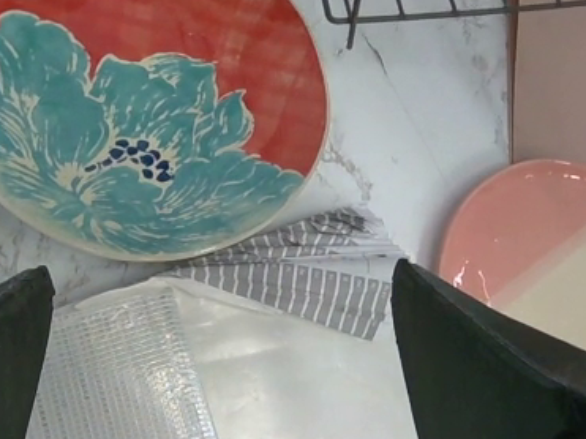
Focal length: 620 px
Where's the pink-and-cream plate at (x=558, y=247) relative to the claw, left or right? Should be right.
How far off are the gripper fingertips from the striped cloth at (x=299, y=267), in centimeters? The fingertips are 18.4 centimeters from the striped cloth at (x=299, y=267).
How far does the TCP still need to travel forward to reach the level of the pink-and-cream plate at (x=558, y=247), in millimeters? Something like 151 millimeters.
